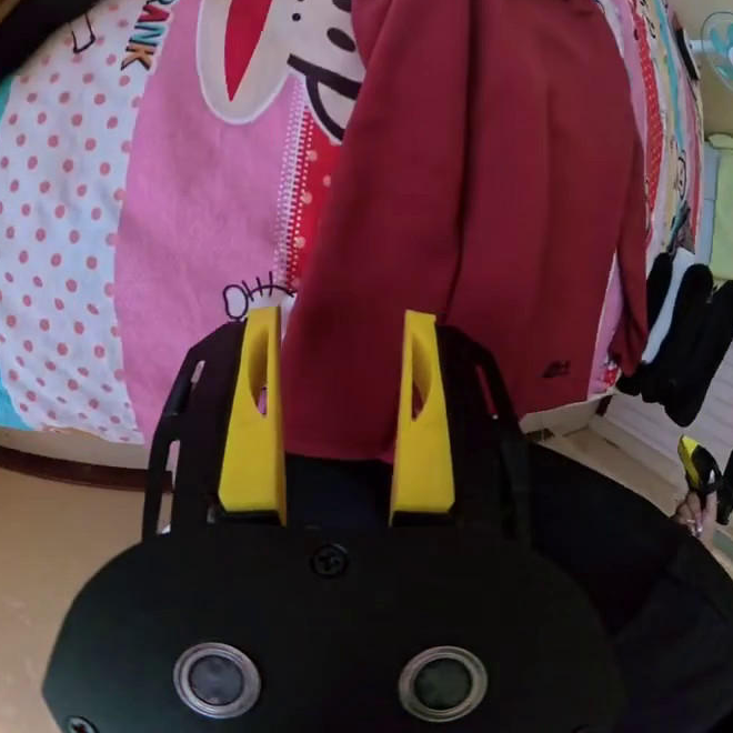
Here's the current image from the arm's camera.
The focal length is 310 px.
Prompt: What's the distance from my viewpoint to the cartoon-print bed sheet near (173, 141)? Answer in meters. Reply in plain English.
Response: The camera is separated from the cartoon-print bed sheet near (173, 141) by 0.126 meters.

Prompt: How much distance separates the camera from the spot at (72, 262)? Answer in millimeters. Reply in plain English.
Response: The spot at (72, 262) sits 124 millimeters from the camera.

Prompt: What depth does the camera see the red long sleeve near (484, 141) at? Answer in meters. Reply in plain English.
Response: The depth of the red long sleeve near (484, 141) is 0.180 meters.

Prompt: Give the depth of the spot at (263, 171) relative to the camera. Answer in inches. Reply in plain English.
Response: The spot at (263, 171) appears at a camera distance of 6.2 inches.

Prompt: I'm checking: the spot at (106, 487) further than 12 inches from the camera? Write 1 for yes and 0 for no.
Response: 1

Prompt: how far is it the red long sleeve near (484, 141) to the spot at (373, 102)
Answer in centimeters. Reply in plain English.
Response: Measured point to point, the red long sleeve near (484, 141) and the spot at (373, 102) are 9.1 centimeters apart.

